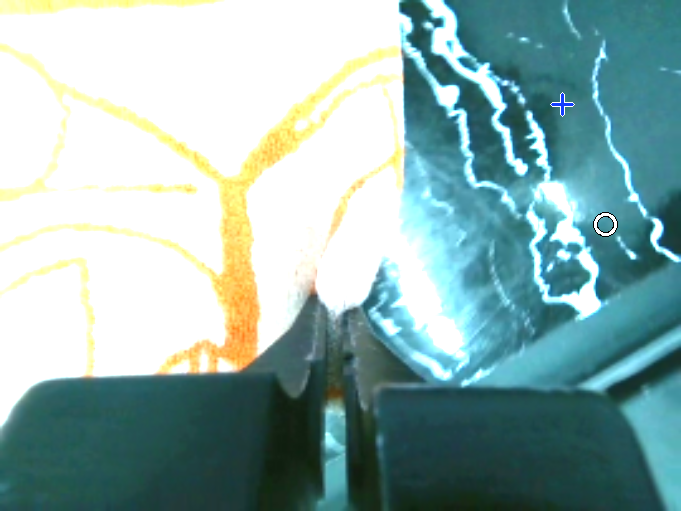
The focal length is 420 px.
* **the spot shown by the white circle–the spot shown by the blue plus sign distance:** 2 inches
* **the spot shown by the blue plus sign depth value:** 6 inches
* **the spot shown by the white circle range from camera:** 6 inches
